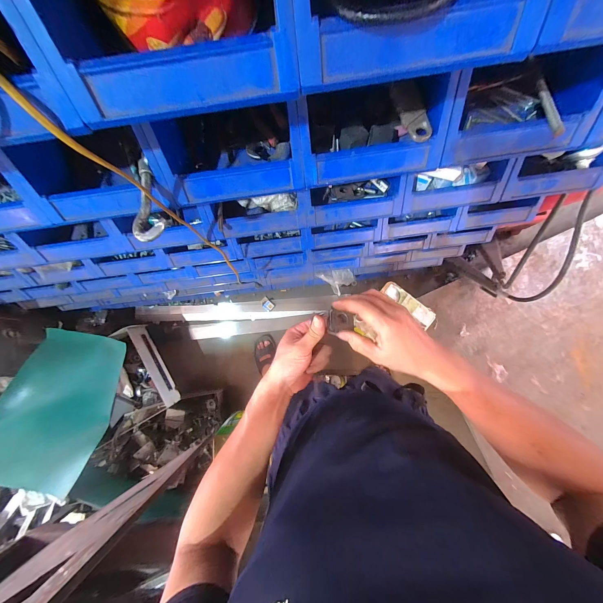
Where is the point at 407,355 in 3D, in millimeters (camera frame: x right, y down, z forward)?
(140, 72, 345)

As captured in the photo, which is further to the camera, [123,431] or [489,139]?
[123,431]

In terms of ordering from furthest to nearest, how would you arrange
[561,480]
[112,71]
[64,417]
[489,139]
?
[64,417] → [489,139] → [561,480] → [112,71]

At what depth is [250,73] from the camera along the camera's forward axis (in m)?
0.236

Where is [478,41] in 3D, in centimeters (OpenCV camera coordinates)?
(15.9, -23.3, 23.4)

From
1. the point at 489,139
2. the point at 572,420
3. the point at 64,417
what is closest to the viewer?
the point at 489,139

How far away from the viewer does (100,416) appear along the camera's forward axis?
1.377 m

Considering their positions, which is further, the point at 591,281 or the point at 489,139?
the point at 591,281

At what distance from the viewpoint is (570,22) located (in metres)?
0.220

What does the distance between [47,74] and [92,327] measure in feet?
5.217

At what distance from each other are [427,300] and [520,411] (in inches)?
35.96

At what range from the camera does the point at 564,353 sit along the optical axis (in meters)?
1.146

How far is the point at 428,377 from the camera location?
0.353 metres

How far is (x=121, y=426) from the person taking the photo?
124.7 centimetres

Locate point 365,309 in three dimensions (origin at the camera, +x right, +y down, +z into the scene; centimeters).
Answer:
(8.7, 1.1, 35.4)

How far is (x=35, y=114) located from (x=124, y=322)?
1.613m

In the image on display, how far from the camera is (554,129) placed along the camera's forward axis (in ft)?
1.172

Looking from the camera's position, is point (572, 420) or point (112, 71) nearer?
point (112, 71)

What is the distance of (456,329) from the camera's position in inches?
45.97

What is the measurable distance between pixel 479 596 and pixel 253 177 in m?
0.492

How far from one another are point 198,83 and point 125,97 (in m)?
0.070

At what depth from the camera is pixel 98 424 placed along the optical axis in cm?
138.7

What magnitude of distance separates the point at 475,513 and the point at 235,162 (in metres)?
0.552
